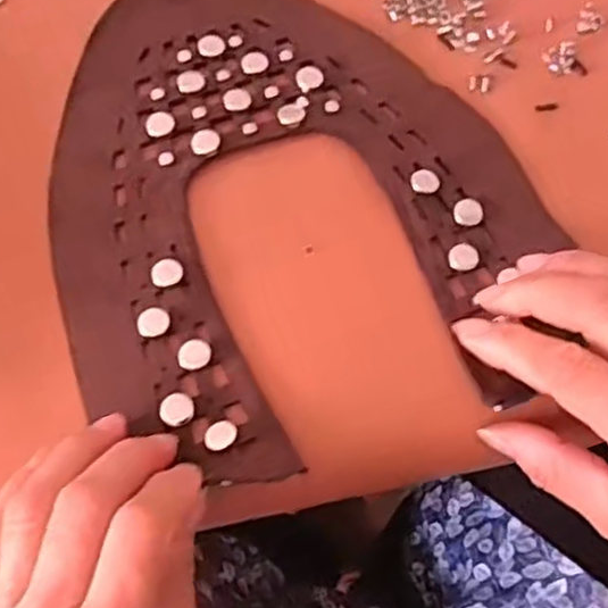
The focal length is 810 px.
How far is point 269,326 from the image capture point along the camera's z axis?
316 millimetres

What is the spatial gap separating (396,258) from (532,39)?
0.14 meters

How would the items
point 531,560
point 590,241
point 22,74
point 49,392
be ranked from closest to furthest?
point 49,392 → point 590,241 → point 22,74 → point 531,560

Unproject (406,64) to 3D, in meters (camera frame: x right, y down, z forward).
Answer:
(0.047, -0.108, 0.380)

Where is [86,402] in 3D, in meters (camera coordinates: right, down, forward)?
(-0.080, 0.037, 0.297)

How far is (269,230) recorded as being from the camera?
336 millimetres

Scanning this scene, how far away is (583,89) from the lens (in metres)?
0.38

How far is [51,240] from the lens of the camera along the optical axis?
33.0cm

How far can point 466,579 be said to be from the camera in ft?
1.60

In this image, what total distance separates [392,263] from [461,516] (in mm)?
252

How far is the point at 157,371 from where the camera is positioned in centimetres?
30.3

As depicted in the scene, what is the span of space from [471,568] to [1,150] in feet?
1.15

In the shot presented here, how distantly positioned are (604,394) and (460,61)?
0.618ft

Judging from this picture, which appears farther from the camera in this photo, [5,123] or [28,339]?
[5,123]

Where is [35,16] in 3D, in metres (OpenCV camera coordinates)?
(-0.123, -0.130, 0.385)

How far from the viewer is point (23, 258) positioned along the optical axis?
325mm

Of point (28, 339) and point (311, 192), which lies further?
point (311, 192)

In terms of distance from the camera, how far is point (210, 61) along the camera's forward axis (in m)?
0.37

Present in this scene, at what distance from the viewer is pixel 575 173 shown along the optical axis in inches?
13.89

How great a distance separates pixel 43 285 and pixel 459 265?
0.17 metres

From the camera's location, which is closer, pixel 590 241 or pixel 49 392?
pixel 49 392

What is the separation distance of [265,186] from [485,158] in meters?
0.10

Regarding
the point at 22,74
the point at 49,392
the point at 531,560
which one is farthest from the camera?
the point at 531,560
